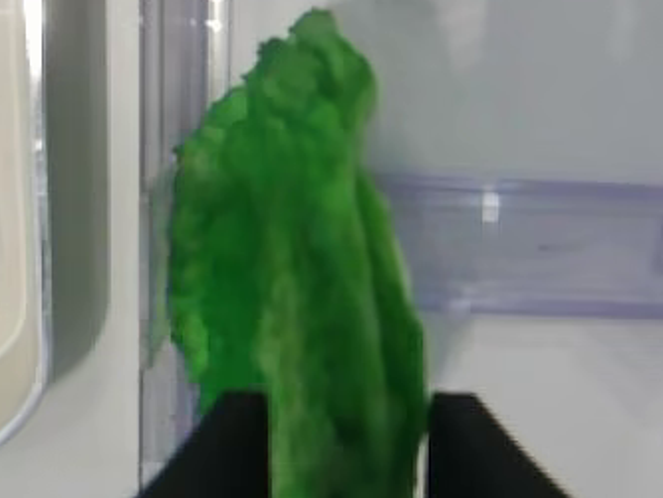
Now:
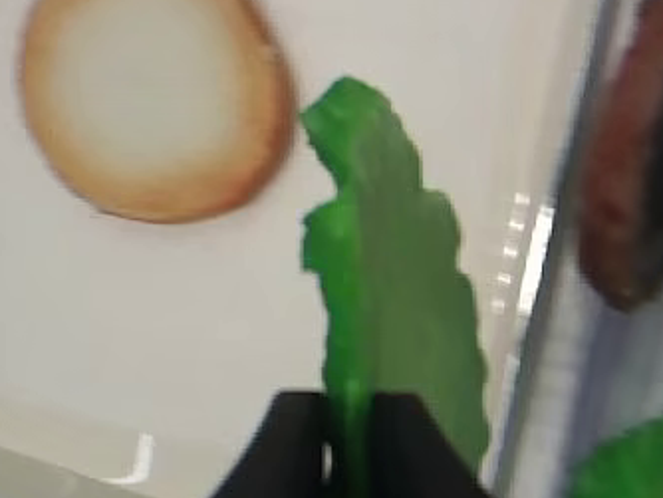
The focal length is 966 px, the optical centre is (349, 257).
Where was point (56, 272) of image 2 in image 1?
out of view
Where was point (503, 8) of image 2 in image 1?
out of view
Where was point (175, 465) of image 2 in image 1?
out of view
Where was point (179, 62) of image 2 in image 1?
out of view
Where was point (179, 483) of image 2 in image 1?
out of view
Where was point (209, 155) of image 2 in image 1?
out of view
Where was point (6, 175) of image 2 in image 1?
out of view
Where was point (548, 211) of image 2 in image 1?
out of view
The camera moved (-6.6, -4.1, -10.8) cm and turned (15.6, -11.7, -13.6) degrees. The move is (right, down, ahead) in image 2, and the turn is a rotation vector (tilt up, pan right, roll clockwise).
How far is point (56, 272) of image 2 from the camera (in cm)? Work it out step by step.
Match in image 1: out of view, so can't triangulate
Depth by eye ≈ 35.3 cm
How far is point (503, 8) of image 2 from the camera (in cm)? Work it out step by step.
Match in image 1: out of view, so can't triangulate
Depth by eye ≈ 31.8 cm
